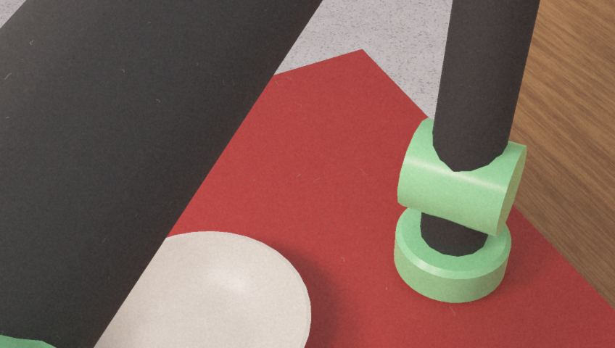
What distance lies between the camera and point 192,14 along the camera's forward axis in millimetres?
145

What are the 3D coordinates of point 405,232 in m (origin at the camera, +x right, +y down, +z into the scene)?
(0.073, 0.044, 0.574)

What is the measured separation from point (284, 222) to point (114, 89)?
0.50 metres

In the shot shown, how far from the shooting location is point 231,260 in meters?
0.57

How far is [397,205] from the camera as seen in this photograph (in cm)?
64.4

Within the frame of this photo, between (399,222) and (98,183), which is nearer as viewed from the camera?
(98,183)

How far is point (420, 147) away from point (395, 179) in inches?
6.01

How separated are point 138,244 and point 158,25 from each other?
0.133 feet

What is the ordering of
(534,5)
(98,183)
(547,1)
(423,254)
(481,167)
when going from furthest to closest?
1. (547,1)
2. (423,254)
3. (481,167)
4. (534,5)
5. (98,183)

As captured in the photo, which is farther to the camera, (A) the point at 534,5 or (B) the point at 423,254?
(B) the point at 423,254

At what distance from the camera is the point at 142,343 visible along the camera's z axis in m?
0.54

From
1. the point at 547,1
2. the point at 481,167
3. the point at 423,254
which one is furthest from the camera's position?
the point at 547,1

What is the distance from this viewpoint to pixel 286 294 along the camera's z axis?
21.58 inches

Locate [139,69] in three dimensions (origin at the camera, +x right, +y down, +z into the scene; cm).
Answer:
(-3.0, -1.9, 13.8)

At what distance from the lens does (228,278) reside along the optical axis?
1.882 ft

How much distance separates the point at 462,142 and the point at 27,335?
39.9 cm

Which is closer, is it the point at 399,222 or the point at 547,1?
the point at 399,222

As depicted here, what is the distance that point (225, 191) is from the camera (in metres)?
0.66

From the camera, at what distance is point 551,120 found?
0.89 m

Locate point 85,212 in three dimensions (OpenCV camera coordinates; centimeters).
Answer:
(-3.7, 0.7, 12.9)

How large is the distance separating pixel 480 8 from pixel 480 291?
219 millimetres

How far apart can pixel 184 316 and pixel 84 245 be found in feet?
1.46

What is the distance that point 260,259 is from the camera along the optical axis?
566 mm
